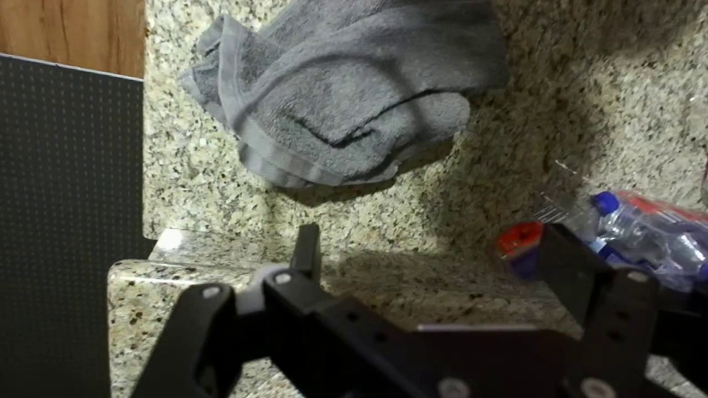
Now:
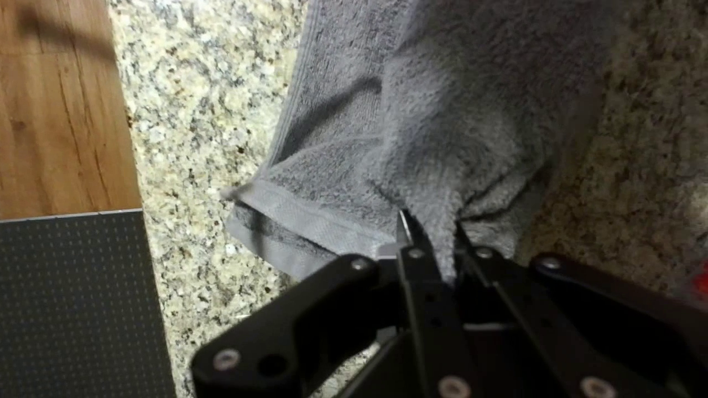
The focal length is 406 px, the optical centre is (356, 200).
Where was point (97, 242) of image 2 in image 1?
[51, 92]
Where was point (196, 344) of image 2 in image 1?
[165, 199]
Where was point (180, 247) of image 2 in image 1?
[167, 132]
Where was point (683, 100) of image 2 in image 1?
[528, 121]
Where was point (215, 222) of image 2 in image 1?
[196, 121]
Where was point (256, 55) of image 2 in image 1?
[251, 11]
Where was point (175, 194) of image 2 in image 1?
[170, 94]
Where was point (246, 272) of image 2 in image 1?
[211, 160]
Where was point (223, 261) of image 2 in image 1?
[196, 148]
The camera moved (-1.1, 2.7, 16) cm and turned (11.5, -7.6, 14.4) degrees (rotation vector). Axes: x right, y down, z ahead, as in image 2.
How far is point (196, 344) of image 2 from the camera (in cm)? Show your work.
Same point in image 1: (165, 199)
Lens distortion: small
With the camera's turn undone = (165, 199) rotated by (-11.5, 7.6, -14.4) degrees = (238, 319)
Shift in x = 238 - 196 = 42 px
Pixels from centre = 238 - 356 = -118 px
Depth = (focal length × move right - pixels from centre × move ahead) / shift = (406 × (-1.1) - (-118) × 16) / 42 = (-446.6 - (-1888)) / 42 = 1441.4 / 42 = 34.3 cm
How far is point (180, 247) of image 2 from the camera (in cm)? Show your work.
Same point in image 1: (167, 132)
Lens distortion: small
With the camera's turn undone = (167, 132) rotated by (-11.5, 7.6, -14.4) degrees = (229, 255)
Shift in x = 229 - 180 = 49 px
Pixels from centre = 229 - 356 = -127 px
Depth = (focal length × move right - pixels from centre × move ahead) / shift = (406 × (-1.1) - (-127) × 16) / 49 = (-446.6 - (-2032)) / 49 = 1585.4 / 49 = 32.4 cm
